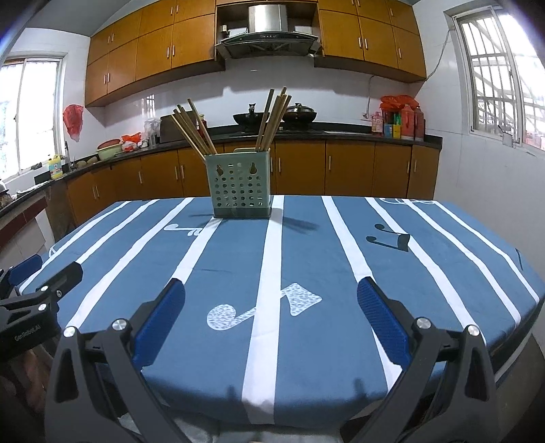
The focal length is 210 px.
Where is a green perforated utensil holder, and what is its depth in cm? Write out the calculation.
Position in the image: (239, 177)
Opposite edges: (209, 184), (270, 182)
Span in the image = sqrt((270 - 209)**2 + (184 - 182)**2) = 61 px
Real span ~ 13.2 cm
Distance from the camera = focal length * real span / span in the image = 210 * 13.2 / 61 = 45.4 cm
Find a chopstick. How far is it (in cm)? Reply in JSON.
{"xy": [258, 145], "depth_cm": 38.1}
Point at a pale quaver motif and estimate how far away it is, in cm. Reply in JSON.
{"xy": [193, 231], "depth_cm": 41.1}
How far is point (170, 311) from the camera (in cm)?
9.0
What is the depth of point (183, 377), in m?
0.142
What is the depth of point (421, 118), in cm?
149.0
